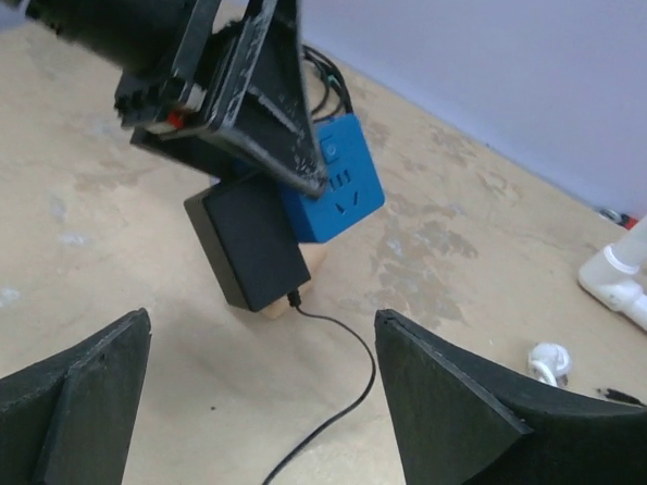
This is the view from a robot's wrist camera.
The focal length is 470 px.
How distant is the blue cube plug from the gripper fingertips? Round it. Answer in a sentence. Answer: The blue cube plug is 0.12 metres away.
